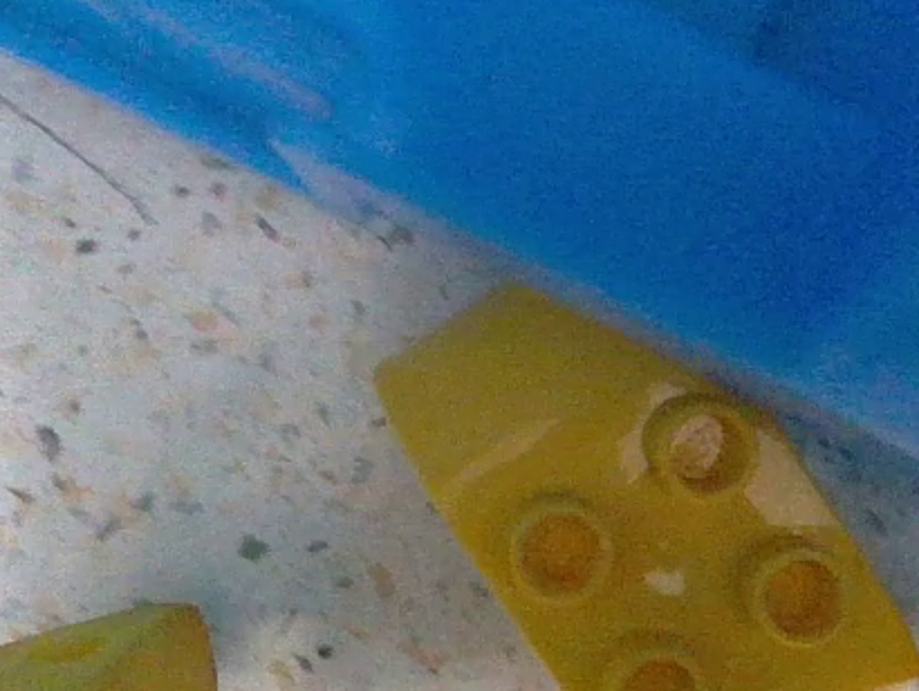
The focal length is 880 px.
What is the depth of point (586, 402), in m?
0.085
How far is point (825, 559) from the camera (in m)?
0.083
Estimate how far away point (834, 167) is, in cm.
4.6
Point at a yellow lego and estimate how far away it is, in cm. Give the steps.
Location: (655, 595)
Opposite edges: (512, 616), (778, 434)
Apparent size = √((778 − 512)² + (616 − 434)²) = 322 px
True size ≈ 3.1 cm
Distance from the camera = focal length × true size / apparent size = 880 × 3.1 / 322 = 8.5 cm
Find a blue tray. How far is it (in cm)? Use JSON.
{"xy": [731, 133], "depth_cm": 4.6}
